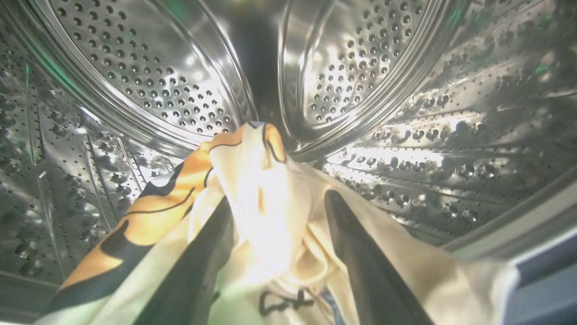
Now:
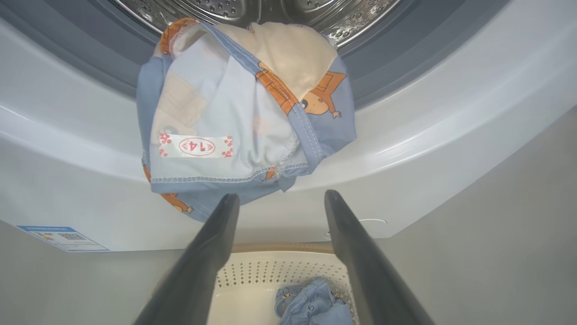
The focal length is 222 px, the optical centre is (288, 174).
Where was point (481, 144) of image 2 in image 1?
out of view
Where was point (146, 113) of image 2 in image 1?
out of view
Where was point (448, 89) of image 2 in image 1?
out of view
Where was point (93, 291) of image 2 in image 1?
out of view
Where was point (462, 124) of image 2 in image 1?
out of view
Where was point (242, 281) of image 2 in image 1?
out of view
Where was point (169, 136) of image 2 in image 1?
out of view
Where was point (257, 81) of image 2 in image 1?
out of view
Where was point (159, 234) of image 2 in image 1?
out of view
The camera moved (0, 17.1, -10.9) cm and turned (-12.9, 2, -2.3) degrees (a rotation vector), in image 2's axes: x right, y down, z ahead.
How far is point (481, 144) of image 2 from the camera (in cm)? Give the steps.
Same point in image 1: out of view, so can't triangulate
Estimated depth ≈ 22.0 cm
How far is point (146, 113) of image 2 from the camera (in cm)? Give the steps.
Same point in image 1: out of view, so can't triangulate
Estimated depth ≈ 15.0 cm
